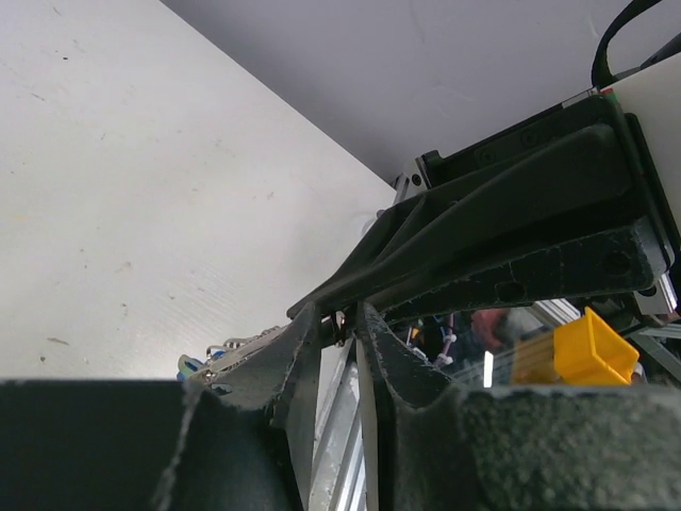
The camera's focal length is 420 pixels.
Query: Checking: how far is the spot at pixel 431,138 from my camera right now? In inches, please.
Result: 27.6 in.
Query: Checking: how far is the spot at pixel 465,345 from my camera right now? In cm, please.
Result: 62.9 cm.
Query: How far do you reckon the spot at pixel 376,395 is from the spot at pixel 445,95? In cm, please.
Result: 66.1 cm.
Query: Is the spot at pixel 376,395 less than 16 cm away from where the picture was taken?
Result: Yes.
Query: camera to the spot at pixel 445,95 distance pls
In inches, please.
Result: 25.5 in.
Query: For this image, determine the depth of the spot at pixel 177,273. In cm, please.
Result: 41.1 cm.
